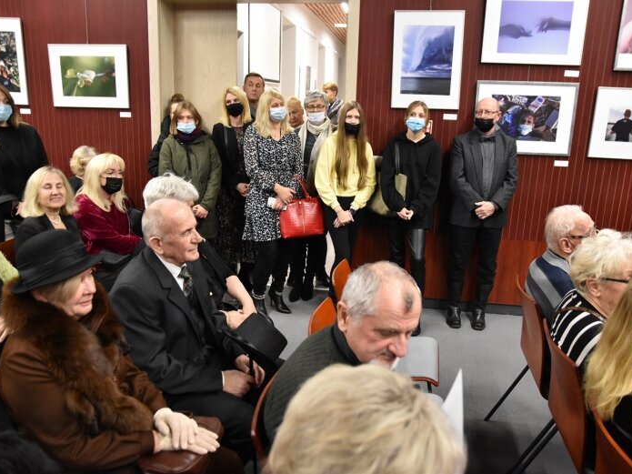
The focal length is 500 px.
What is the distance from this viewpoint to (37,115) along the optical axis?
5.15 metres

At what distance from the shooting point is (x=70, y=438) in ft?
4.77

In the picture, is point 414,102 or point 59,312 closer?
point 59,312

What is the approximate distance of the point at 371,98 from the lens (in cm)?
451

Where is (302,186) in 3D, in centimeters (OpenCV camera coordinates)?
(-12, -43, 430)

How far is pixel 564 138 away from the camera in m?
4.34

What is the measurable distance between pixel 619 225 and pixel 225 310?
3.65 metres

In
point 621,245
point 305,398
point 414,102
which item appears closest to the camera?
point 305,398

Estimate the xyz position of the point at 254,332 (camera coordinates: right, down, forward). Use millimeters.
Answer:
(-272, 419, 2210)

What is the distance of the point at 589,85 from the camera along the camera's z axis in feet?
13.9

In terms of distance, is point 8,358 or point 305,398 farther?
point 8,358

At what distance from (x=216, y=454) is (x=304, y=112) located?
3930mm

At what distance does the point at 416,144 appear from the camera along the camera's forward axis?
13.8 ft

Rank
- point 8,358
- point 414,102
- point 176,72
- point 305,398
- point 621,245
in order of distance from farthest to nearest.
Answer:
1. point 176,72
2. point 414,102
3. point 621,245
4. point 8,358
5. point 305,398

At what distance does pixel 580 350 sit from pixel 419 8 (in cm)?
336

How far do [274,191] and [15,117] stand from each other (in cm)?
211

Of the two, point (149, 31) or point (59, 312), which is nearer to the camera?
point (59, 312)

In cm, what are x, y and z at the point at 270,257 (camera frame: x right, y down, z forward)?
(-39, 18, 426)

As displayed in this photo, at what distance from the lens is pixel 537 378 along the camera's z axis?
2.34 m

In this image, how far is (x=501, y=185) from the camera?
426 centimetres

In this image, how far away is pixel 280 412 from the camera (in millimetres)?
1444

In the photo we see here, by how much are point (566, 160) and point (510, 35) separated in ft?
3.86

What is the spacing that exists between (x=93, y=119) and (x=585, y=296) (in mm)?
4738
